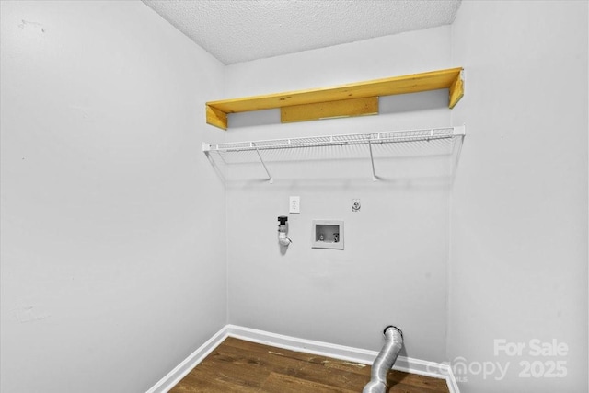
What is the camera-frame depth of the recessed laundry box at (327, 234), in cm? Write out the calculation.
Edge pixels: (311, 234), (344, 234)
Physical span across the line of sight ≈ 25.3 cm
Span in pixels = 344 − 311 = 33 px
Focal length ≈ 260 px
Depth = focal length × physical span ÷ span in pixels = 260 × 25.3 ÷ 33 = 199.3 cm
